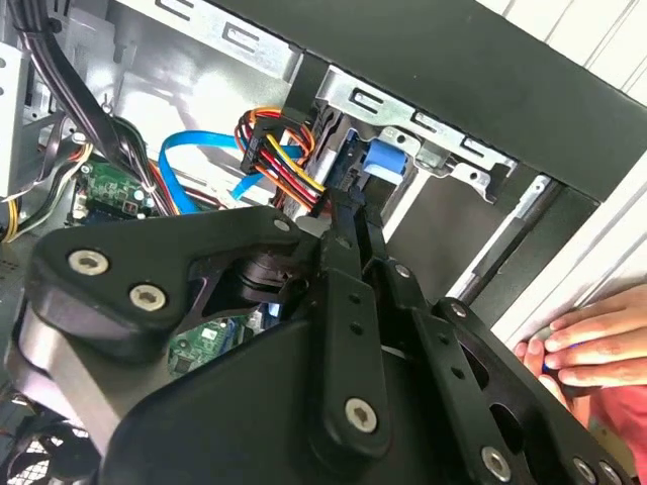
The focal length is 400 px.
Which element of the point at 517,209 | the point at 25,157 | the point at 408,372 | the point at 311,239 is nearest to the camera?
the point at 408,372

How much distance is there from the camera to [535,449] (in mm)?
85

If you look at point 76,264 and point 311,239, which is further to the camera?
point 311,239

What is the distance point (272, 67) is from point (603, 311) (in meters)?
0.419

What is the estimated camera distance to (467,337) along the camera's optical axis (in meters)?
0.109

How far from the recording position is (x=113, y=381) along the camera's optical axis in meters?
0.063

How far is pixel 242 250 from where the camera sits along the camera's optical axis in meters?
0.097

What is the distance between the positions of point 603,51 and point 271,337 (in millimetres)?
355

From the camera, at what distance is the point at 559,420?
8.7 centimetres

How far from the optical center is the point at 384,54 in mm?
132

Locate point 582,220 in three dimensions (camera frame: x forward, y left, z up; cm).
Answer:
(16.2, -10.7, 0.8)

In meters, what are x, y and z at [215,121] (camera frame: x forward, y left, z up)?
(0.311, 0.082, 0.092)

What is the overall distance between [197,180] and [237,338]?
14.3 cm

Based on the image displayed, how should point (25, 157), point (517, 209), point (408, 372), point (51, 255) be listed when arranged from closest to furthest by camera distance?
1. point (51, 255)
2. point (408, 372)
3. point (517, 209)
4. point (25, 157)

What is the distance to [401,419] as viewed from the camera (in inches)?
2.92

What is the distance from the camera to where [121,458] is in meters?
0.050

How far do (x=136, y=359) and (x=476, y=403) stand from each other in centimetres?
6.3

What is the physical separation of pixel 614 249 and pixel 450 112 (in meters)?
0.343

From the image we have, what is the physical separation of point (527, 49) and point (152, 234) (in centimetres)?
13.0

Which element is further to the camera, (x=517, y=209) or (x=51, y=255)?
(x=517, y=209)

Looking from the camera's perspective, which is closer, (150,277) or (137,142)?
(150,277)

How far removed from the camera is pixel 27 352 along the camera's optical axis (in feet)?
0.230

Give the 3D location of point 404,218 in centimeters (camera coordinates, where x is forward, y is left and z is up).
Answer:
(32.4, -6.7, 1.8)
